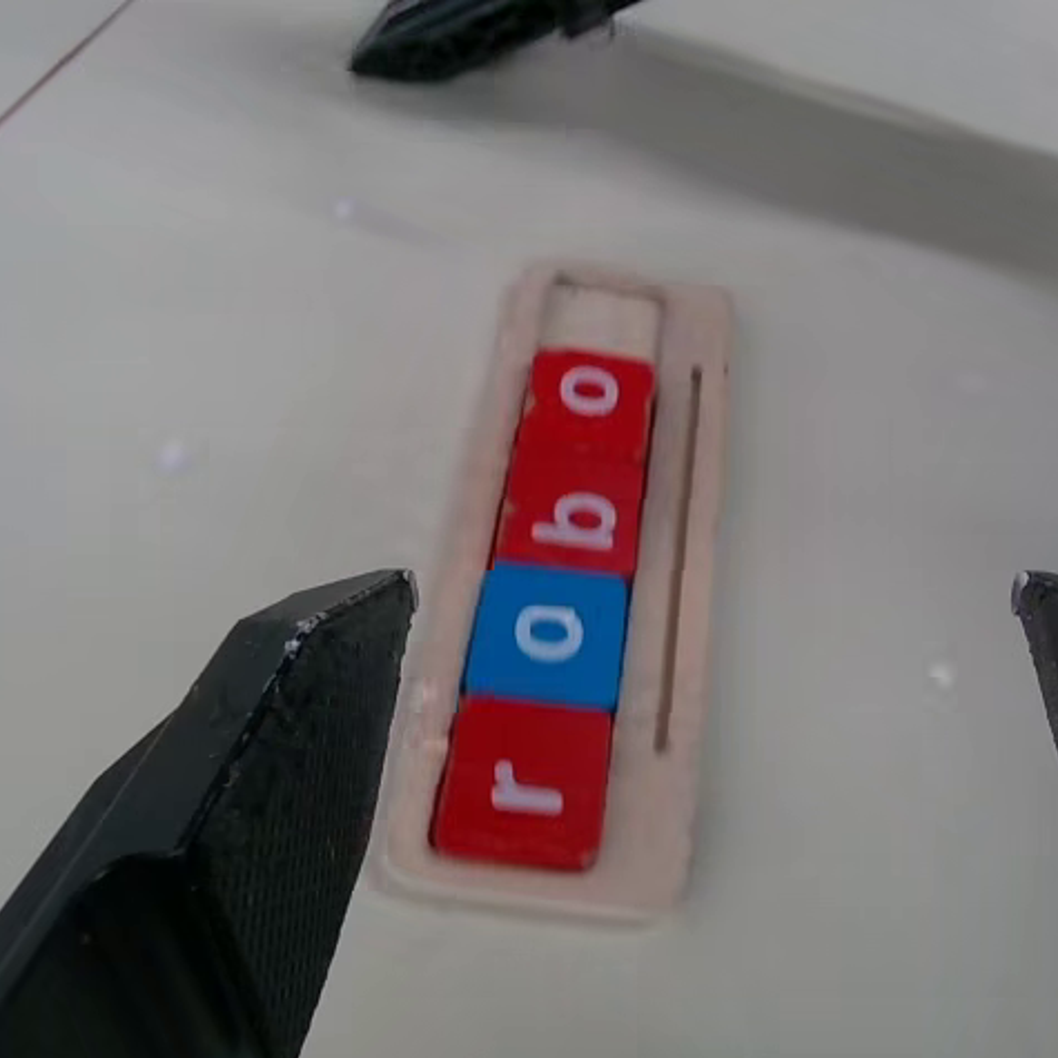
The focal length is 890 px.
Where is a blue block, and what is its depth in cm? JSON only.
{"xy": [551, 624], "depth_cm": 17.9}
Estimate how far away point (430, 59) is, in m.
0.273
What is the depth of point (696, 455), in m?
0.212
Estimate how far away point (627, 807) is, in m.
0.166
